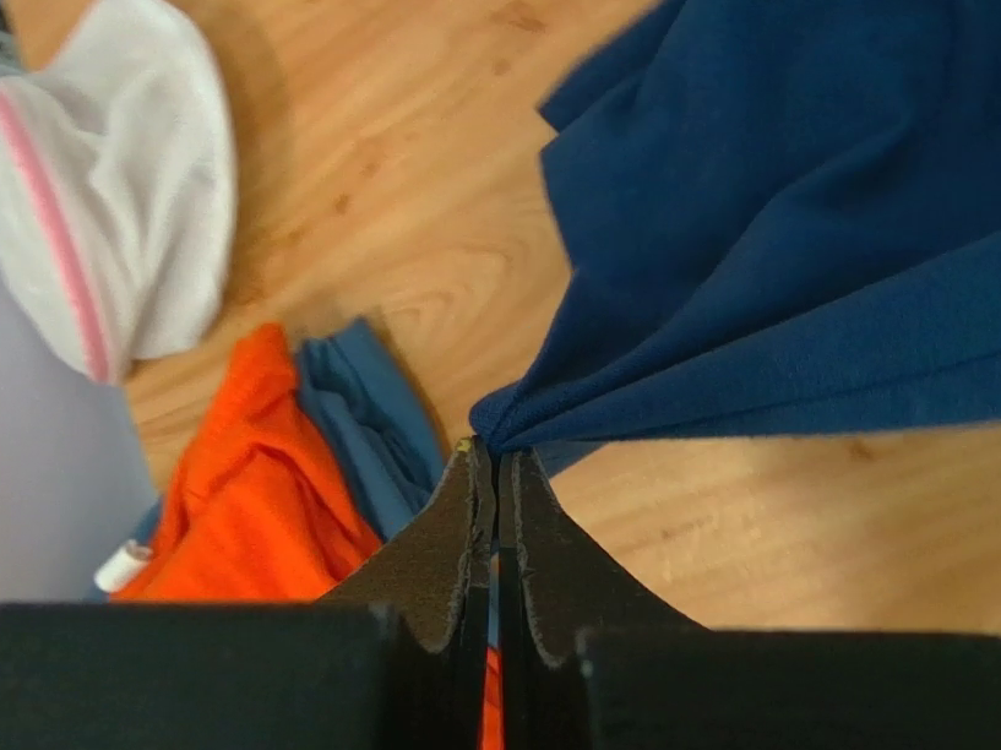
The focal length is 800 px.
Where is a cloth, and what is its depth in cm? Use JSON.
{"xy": [102, 129], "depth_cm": 37.5}
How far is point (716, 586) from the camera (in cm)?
29.6
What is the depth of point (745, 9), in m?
0.25
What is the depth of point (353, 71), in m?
0.36
